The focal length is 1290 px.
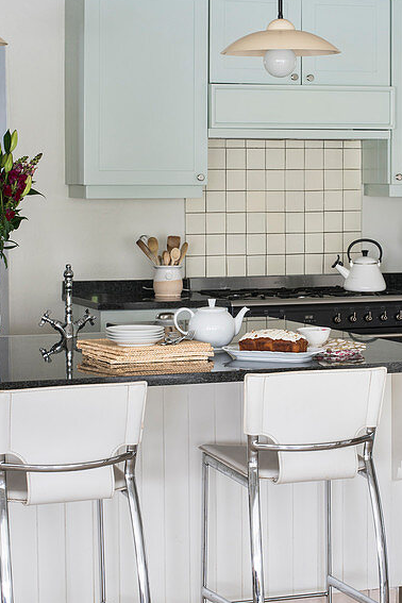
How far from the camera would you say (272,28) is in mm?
4044

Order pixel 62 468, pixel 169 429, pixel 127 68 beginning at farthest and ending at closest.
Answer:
pixel 127 68, pixel 169 429, pixel 62 468

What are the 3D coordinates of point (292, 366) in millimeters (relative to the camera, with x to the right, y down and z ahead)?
(262, 185, 3672)

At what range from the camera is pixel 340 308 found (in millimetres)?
5927

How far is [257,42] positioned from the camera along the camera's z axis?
4.00 meters

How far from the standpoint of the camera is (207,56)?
591 centimetres

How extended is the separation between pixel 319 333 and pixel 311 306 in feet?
6.46

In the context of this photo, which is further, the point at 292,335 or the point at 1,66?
the point at 1,66

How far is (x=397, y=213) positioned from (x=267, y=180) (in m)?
0.72

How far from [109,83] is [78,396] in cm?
281

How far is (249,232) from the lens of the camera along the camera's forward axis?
21.1ft

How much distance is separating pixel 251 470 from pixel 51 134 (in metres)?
2.97

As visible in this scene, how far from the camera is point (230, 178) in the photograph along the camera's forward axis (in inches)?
252

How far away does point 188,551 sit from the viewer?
3942mm

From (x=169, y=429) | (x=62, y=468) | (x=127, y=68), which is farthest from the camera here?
(x=127, y=68)

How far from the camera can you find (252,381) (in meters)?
3.42

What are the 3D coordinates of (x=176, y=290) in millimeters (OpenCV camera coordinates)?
(-115, -50, 5980)

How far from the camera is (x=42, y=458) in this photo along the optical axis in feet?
10.8

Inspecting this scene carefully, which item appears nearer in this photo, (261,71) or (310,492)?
(310,492)

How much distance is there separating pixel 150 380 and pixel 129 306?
2.24 meters

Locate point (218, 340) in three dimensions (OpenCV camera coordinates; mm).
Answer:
(53, 118, 3879)

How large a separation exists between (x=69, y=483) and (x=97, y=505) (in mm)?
497

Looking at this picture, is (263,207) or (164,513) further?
(263,207)
